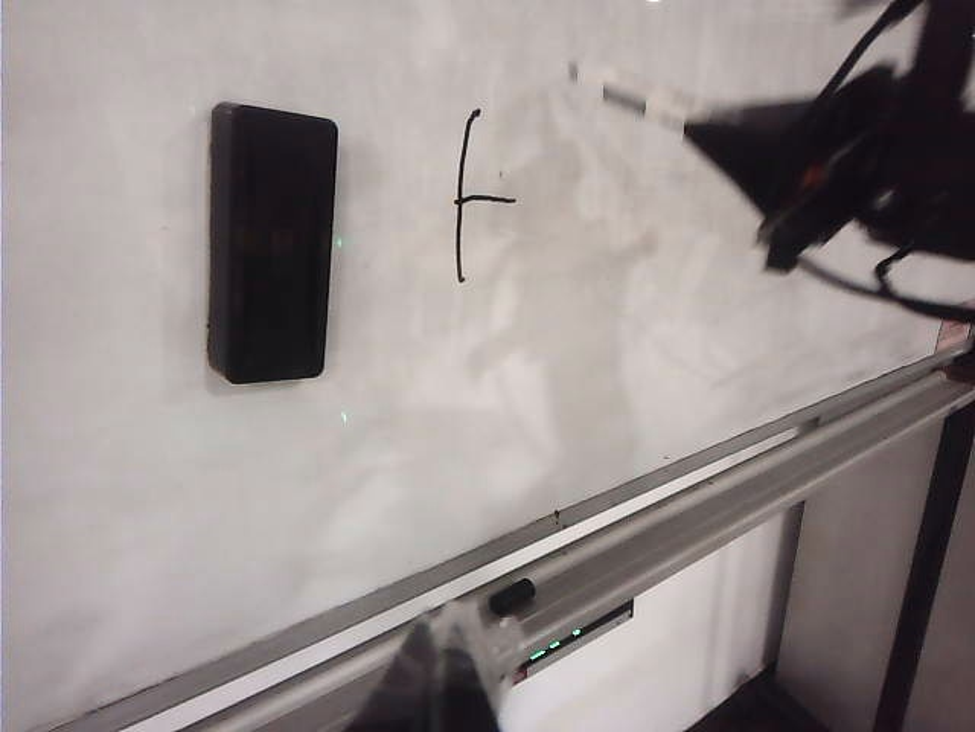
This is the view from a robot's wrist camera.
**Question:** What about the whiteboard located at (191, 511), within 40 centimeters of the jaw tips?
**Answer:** yes

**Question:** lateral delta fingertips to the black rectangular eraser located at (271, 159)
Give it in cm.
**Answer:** left: 9.5 centimeters

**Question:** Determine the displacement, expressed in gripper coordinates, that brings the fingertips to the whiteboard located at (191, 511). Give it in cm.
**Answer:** left: 15.3 centimeters, then down: 16.0 centimeters, then forward: 21.2 centimeters

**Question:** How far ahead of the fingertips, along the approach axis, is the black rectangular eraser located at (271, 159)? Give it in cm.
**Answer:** 24.9 centimeters

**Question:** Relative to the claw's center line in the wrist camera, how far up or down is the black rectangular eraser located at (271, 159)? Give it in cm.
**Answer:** up: 1.1 centimeters

